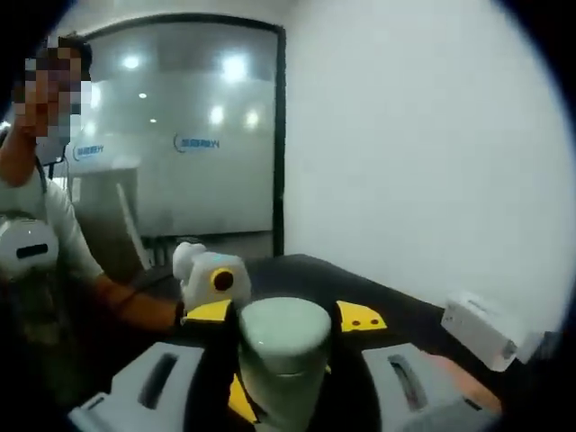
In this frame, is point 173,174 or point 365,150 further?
point 173,174

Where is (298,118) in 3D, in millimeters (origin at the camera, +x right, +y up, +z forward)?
(58, 477, 850)

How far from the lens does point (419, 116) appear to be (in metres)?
0.342

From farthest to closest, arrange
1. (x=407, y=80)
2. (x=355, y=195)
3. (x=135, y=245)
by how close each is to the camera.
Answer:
1. (x=135, y=245)
2. (x=355, y=195)
3. (x=407, y=80)

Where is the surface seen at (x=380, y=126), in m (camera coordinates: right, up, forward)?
(0.271, 0.257, 0.460)

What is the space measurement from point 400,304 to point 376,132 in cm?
46.9

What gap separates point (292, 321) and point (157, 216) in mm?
921

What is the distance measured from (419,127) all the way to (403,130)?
0.168 ft

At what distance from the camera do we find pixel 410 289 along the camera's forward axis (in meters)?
0.393

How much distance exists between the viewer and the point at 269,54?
0.902 meters

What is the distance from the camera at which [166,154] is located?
0.748 meters

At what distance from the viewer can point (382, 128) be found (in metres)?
0.453

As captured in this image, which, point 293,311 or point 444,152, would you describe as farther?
point 444,152

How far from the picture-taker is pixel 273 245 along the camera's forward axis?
104.7 centimetres

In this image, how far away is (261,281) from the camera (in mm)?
537

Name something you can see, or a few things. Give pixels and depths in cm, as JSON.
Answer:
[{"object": "lid", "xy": [283, 333], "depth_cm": 7.9}]

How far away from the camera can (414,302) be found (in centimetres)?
34.9

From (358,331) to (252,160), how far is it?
96.2 centimetres
